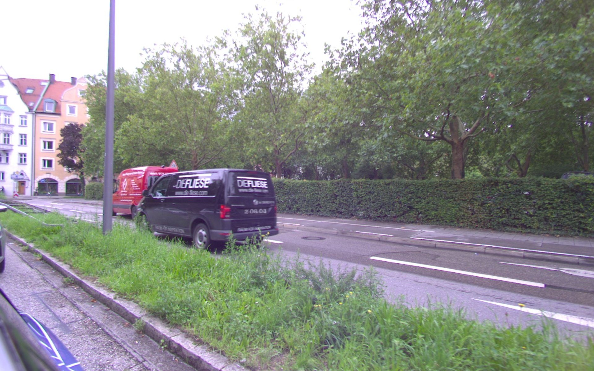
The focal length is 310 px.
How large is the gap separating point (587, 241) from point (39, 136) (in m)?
77.4

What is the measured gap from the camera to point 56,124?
60854 mm

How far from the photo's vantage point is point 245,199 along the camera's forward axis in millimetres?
6321

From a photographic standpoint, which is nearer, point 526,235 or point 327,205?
point 526,235

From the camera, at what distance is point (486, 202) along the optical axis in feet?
37.2

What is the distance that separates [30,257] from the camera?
6.57m

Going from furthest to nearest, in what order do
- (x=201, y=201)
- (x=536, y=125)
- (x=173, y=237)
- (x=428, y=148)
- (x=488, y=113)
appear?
(x=428, y=148)
(x=536, y=125)
(x=488, y=113)
(x=173, y=237)
(x=201, y=201)

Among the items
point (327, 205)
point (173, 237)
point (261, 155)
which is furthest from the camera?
point (261, 155)

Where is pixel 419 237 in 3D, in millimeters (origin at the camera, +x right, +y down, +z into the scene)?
(3968, 1622, 9675)

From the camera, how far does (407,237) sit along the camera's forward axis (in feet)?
32.1

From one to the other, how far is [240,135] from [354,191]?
11646 millimetres

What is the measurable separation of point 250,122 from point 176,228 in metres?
16.8

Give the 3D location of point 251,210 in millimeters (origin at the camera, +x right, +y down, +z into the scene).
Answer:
(-819, 512, 6275)

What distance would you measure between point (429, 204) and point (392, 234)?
2950 mm

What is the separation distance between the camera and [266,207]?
6.38 m

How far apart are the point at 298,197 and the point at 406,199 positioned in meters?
7.22

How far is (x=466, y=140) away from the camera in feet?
50.0

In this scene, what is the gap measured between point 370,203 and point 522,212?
5517mm

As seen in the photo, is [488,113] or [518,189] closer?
[518,189]

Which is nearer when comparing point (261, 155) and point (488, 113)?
point (488, 113)

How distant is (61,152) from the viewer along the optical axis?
183 ft

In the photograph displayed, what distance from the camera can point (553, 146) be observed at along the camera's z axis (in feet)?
133

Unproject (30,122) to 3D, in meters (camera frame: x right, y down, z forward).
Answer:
(-50.27, -11.50, 59.28)
